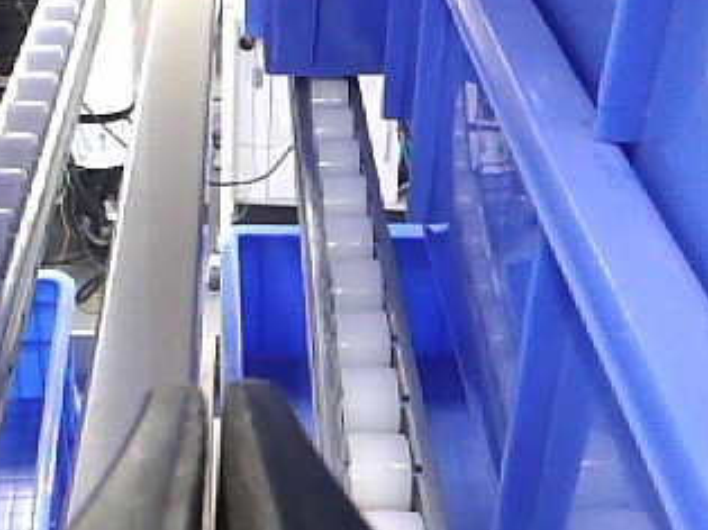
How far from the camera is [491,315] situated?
1.302 ft

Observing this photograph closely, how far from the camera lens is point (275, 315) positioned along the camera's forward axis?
1.22 meters

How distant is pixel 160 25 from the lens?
65.0 centimetres

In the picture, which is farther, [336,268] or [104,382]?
[336,268]

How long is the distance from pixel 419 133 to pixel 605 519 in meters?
0.23

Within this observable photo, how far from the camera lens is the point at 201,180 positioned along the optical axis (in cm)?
51.1

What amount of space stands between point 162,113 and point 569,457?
1.054 ft

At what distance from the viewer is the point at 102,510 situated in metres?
0.09

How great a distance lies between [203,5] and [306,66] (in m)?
0.09

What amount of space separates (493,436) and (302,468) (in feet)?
1.01

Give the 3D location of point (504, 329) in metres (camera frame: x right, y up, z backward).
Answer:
(0.049, -0.021, -0.379)

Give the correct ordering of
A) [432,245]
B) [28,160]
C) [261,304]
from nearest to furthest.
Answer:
[432,245] < [28,160] < [261,304]

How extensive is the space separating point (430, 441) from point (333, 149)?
209 millimetres

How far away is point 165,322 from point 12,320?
0.10 m

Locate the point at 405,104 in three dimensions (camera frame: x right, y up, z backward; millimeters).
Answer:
(26, 81, -566)

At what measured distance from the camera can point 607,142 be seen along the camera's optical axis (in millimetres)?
260

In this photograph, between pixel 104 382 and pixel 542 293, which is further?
pixel 104 382

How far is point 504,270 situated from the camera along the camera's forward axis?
375 millimetres

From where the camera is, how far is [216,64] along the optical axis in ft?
2.14

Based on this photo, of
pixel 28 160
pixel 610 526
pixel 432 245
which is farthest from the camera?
pixel 28 160

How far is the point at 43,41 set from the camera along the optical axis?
0.69 meters

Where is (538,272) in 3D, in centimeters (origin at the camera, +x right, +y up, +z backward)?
(4.6, -0.2, -29.3)

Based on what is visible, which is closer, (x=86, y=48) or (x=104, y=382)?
(x=104, y=382)
